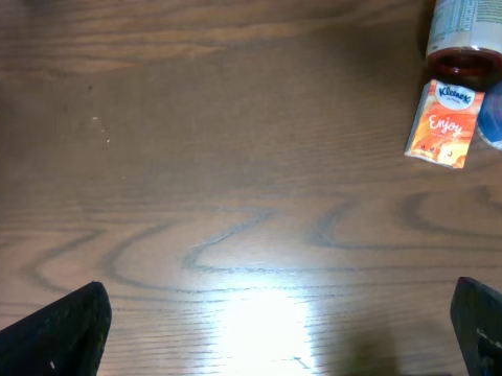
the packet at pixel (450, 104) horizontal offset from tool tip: Right by 16 cm.
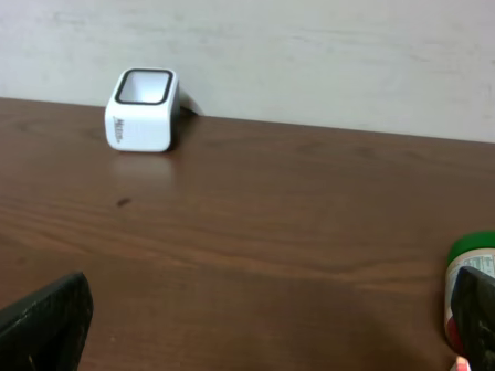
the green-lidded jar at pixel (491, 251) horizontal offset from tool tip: Right by 17 cm.
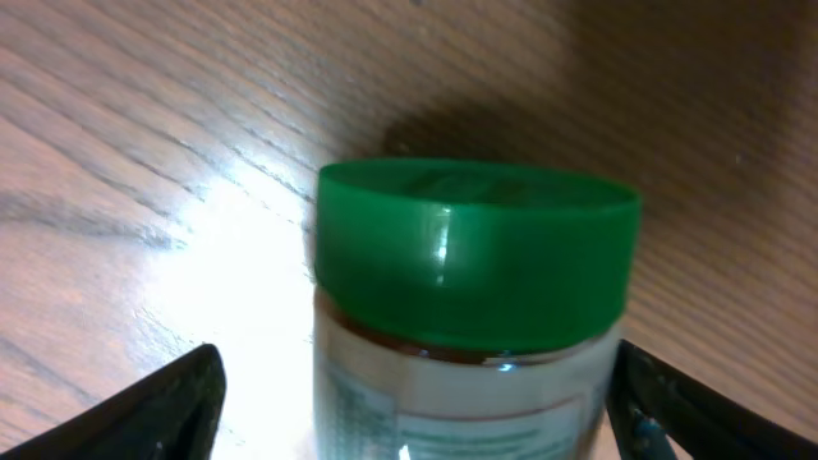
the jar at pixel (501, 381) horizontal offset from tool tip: Right by 2 cm.
